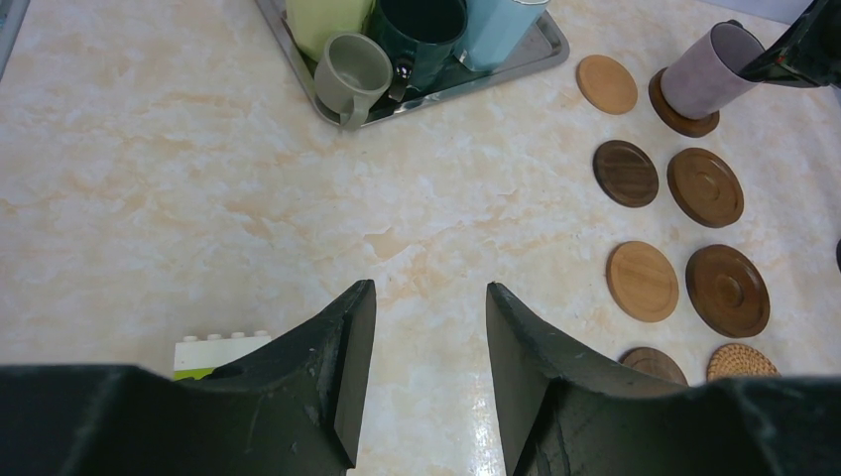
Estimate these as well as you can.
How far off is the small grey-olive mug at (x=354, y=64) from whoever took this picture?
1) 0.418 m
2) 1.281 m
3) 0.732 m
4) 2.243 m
1) 0.418 m
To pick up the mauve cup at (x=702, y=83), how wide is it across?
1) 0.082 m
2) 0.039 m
1) 0.082 m
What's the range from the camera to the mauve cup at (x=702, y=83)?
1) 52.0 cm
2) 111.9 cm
1) 52.0 cm
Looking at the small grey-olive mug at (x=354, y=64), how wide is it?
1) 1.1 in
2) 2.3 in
2) 2.3 in
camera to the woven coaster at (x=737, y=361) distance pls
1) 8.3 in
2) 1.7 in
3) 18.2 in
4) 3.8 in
3) 18.2 in
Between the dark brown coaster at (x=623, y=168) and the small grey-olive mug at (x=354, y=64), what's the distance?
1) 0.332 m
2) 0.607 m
1) 0.332 m
